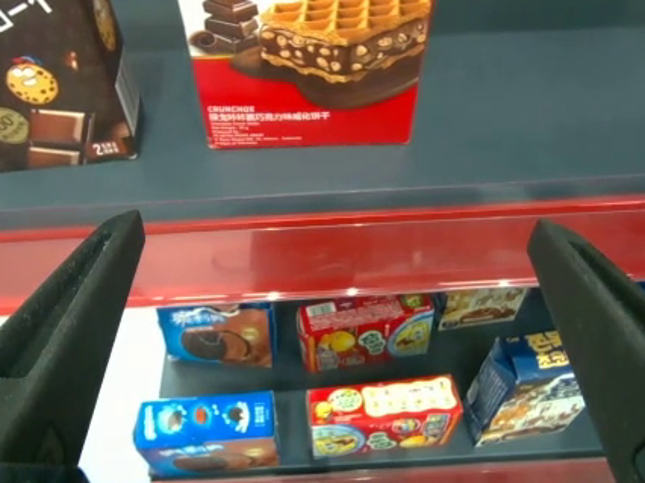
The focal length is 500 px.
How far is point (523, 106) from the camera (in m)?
0.239
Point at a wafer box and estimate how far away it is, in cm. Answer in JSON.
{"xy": [308, 49], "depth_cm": 18.3}
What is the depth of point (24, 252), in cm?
20.2
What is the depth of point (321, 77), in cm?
19.3
